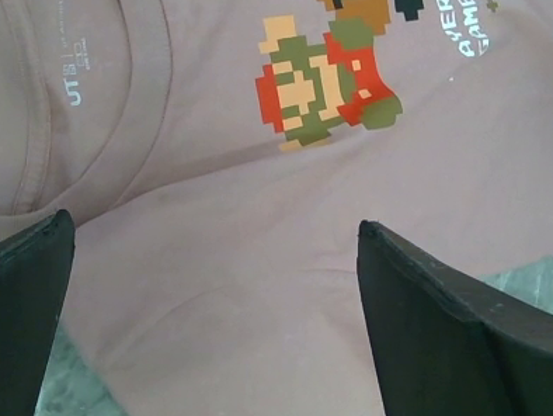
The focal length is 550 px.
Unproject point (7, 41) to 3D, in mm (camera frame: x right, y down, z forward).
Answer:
(-125, -77, 241)

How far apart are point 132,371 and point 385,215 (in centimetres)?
19.6

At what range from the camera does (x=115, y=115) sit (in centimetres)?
27.4

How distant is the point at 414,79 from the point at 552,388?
356 millimetres

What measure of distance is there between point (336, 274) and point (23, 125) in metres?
0.211

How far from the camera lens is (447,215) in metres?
0.424

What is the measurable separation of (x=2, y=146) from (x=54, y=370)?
112 millimetres

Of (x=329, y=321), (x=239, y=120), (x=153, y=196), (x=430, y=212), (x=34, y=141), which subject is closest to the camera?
(x=34, y=141)

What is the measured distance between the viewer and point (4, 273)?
103 mm

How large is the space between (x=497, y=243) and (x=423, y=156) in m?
0.115

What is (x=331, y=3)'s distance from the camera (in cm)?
34.7

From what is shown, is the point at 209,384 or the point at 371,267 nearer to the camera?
the point at 371,267

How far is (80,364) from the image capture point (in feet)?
0.910

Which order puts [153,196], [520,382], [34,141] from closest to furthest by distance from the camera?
1. [520,382]
2. [34,141]
3. [153,196]

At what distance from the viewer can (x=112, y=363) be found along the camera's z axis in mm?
282

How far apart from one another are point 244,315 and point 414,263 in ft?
0.743

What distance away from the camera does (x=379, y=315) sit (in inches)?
5.23

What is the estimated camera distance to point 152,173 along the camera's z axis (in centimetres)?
28.8

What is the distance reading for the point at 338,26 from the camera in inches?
13.83

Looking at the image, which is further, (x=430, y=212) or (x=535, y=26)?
(x=535, y=26)

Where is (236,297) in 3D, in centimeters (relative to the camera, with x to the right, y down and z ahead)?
(-2.4, 5.1, 32.3)

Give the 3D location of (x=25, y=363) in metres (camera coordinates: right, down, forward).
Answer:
(-0.054, 0.033, 0.117)

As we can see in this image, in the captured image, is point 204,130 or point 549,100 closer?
point 204,130
